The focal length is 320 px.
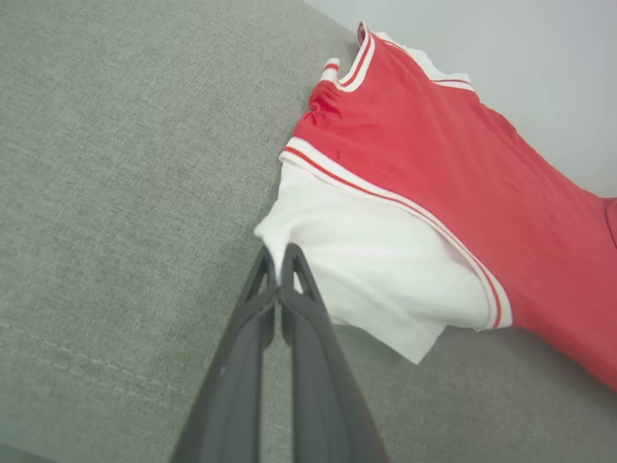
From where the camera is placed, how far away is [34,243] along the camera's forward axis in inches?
4.39

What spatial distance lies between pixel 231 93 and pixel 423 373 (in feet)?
0.662

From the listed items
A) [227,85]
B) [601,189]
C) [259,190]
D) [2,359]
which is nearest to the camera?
[2,359]

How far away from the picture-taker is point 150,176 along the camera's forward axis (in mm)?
146

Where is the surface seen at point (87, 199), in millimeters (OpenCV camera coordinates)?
(-100, -15, 128)

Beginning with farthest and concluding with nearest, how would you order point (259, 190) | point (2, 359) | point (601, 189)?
1. point (601, 189)
2. point (259, 190)
3. point (2, 359)

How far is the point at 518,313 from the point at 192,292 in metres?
0.192

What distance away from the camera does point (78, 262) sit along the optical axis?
11.6 cm

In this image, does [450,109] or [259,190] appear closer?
[259,190]

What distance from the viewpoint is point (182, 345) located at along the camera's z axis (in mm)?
128

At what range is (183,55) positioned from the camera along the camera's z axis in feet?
0.645

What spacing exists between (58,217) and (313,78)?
20.7 cm

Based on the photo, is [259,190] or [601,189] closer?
[259,190]

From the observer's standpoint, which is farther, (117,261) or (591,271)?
(591,271)

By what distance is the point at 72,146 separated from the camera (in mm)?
135

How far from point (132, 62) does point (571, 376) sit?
13.79 inches

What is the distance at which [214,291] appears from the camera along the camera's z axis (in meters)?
0.139

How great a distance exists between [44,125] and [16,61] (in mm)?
45

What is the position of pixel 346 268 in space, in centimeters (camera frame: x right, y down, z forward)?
(1.8, 1.8, 14.9)

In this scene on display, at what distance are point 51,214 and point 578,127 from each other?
0.859 m

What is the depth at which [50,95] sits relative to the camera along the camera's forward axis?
0.462ft

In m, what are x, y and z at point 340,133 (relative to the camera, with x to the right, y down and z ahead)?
(0.021, -0.065, 0.213)

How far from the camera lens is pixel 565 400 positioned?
8.11 inches
